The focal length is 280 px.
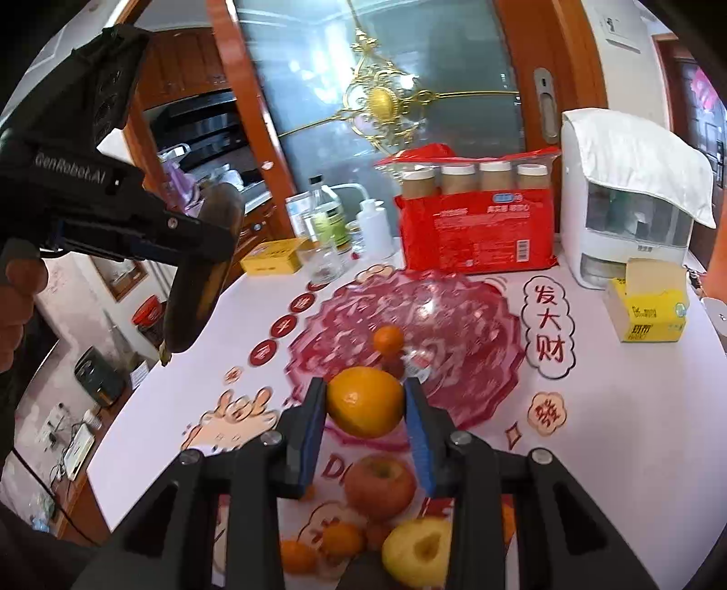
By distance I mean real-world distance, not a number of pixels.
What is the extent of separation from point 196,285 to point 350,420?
0.332 feet

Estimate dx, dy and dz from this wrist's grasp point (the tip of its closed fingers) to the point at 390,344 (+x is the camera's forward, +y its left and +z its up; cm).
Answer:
(23.1, -3.3, -0.5)

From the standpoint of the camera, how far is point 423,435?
83 millimetres

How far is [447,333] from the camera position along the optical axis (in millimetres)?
376

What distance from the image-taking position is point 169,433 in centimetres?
35.5

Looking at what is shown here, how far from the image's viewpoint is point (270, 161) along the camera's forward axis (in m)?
0.658

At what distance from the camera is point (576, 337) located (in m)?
0.311

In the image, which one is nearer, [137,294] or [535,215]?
[535,215]

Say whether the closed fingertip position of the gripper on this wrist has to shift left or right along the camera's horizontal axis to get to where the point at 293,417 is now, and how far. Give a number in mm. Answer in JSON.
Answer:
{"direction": "left", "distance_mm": 27}

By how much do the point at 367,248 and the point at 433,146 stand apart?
0.269m

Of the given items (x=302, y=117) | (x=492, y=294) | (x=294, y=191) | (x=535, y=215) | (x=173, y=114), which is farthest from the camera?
(x=173, y=114)

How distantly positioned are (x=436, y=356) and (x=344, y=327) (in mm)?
136

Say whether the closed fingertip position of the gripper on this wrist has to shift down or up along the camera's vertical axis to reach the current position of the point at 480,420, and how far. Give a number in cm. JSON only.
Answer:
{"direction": "down", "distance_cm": 5.6}

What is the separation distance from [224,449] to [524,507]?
1.257ft

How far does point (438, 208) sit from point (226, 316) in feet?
1.650

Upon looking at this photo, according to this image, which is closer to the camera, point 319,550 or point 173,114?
point 319,550

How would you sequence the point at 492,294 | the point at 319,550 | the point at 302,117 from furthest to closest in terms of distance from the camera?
1. the point at 302,117
2. the point at 492,294
3. the point at 319,550

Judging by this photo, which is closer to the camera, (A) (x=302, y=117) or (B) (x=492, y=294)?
(B) (x=492, y=294)

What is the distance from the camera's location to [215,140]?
1654 millimetres

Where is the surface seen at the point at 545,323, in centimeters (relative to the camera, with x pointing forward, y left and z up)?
(34.8, -26.8, -1.5)

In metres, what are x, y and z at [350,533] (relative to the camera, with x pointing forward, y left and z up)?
(0.190, 0.013, -0.197)

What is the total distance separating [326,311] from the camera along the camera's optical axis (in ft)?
1.290

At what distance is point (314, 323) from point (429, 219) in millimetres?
245

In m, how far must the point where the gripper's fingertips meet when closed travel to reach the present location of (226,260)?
0.097

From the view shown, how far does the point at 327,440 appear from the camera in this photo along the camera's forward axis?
0.307 metres

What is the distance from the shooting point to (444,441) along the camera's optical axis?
79 millimetres

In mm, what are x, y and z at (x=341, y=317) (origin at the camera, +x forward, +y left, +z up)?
(399, 34, -7)
